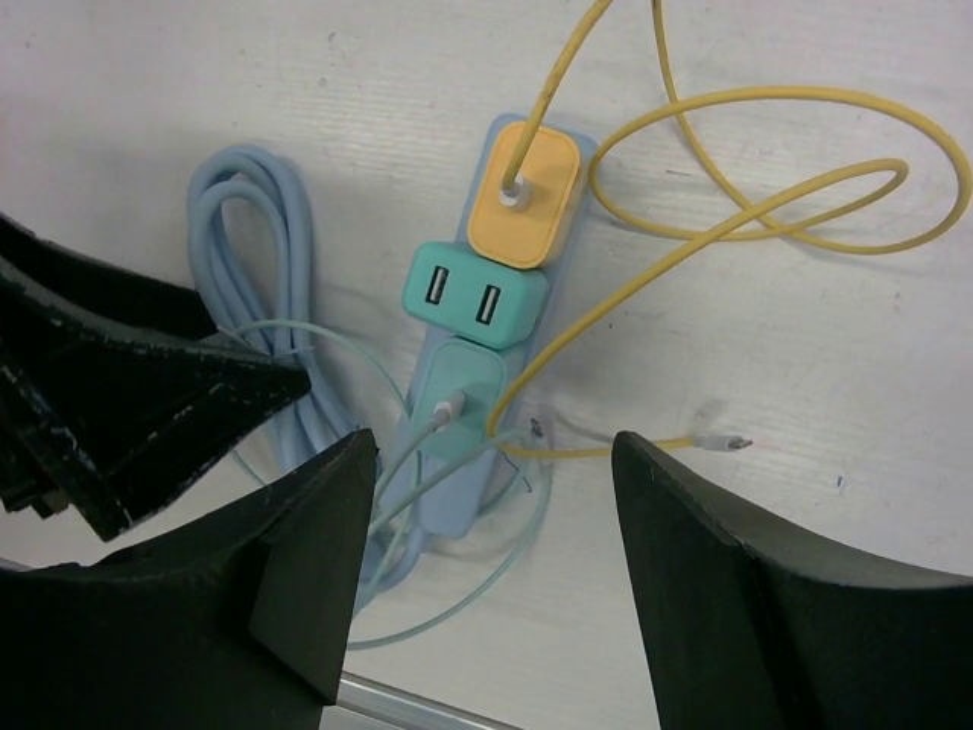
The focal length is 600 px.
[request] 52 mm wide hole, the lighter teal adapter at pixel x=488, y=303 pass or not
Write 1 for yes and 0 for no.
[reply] 1
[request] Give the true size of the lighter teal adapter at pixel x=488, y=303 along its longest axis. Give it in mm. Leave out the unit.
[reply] 45
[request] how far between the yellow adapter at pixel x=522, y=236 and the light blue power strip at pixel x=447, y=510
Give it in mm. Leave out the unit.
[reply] 125
